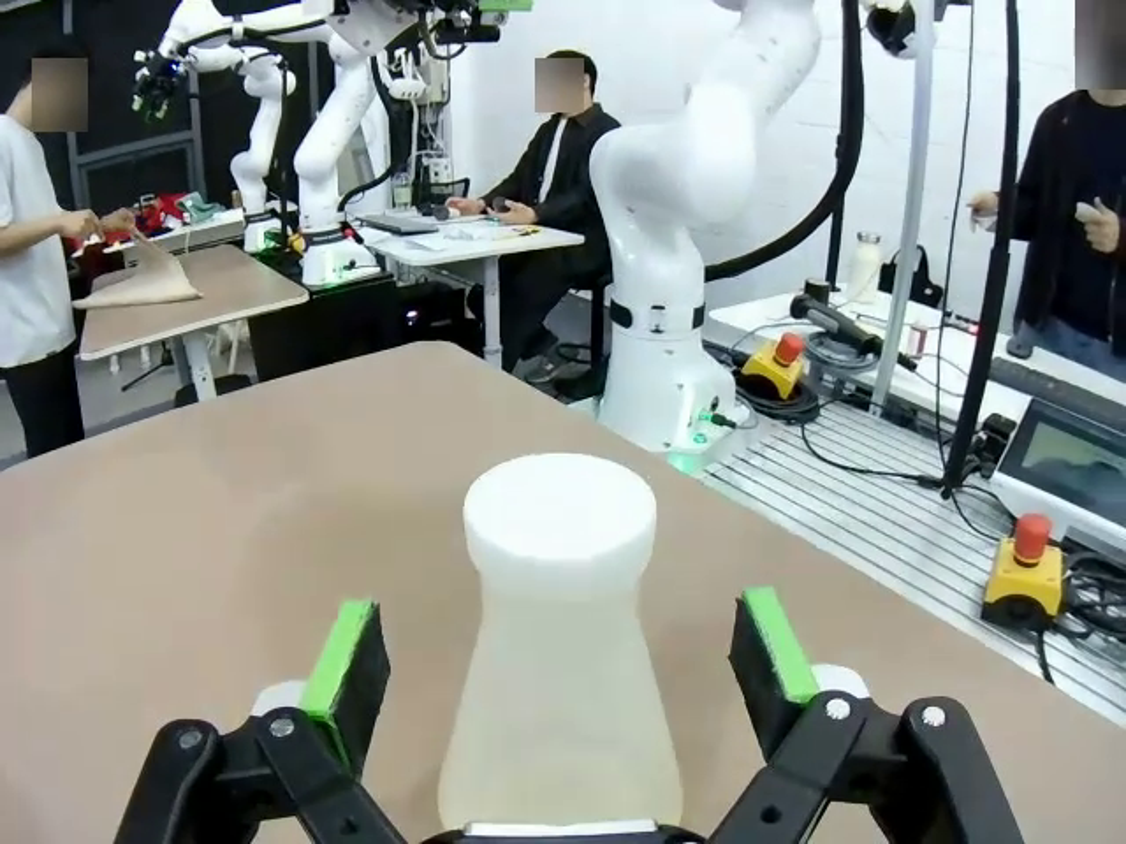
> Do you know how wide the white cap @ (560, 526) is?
The white cap @ (560, 526): about 0.048 metres.
